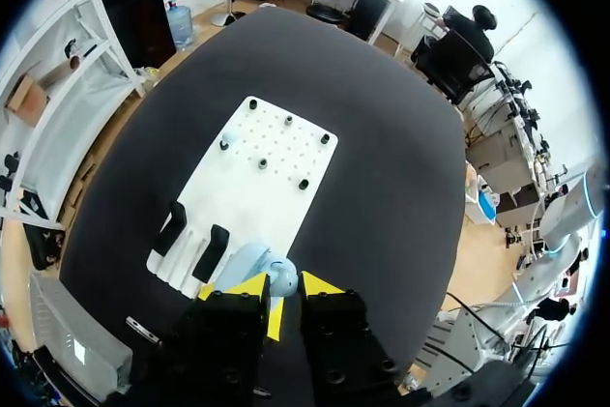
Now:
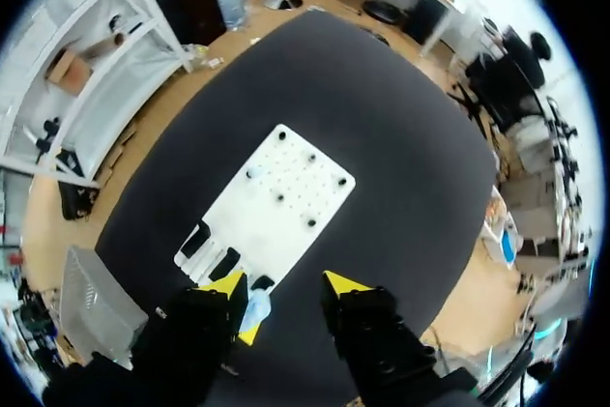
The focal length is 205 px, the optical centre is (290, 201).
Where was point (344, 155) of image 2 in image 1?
[320, 116]
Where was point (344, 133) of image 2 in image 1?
[315, 98]
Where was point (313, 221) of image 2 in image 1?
[305, 181]
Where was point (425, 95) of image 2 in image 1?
[382, 63]
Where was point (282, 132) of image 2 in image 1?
[253, 101]
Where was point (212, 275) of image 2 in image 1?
[195, 272]
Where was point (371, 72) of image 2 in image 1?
[328, 47]
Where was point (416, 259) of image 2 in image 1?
[418, 209]
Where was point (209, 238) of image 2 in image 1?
[185, 227]
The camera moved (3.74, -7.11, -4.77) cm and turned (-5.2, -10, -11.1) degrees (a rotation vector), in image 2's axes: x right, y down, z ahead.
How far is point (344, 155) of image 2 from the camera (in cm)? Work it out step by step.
Match in image 1: (320, 116)
Lens distortion: too large to triangulate
Depth by eye ≈ 33.1 cm
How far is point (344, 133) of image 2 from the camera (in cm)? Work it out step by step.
Match in image 1: (315, 98)
Lens distortion: too large to triangulate
Depth by eye ≈ 33.5 cm
